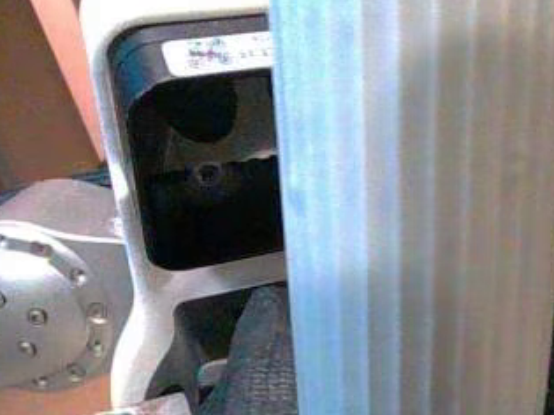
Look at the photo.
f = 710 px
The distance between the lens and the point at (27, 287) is 23.3 centimetres.
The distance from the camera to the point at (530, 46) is 7.7 centimetres.
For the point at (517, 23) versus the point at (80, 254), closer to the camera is the point at (517, 23).
